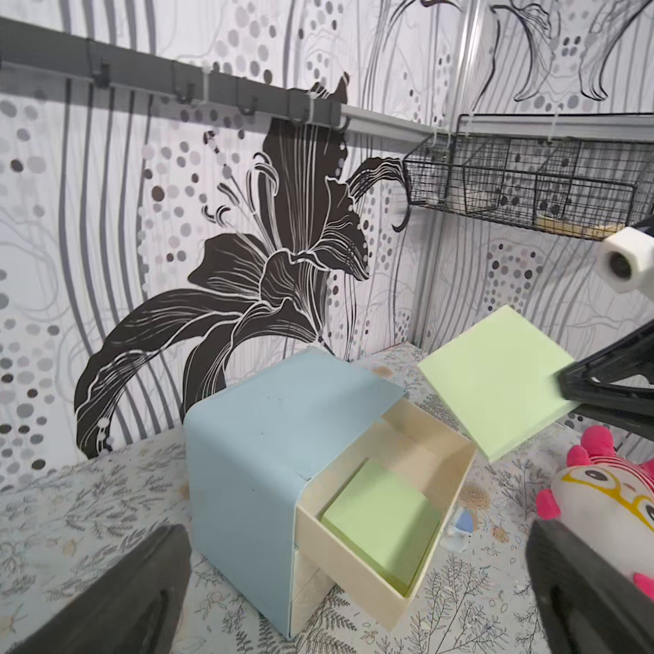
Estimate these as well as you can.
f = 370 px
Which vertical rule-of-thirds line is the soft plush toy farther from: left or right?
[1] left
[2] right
1
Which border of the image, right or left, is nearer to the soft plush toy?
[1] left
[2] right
2
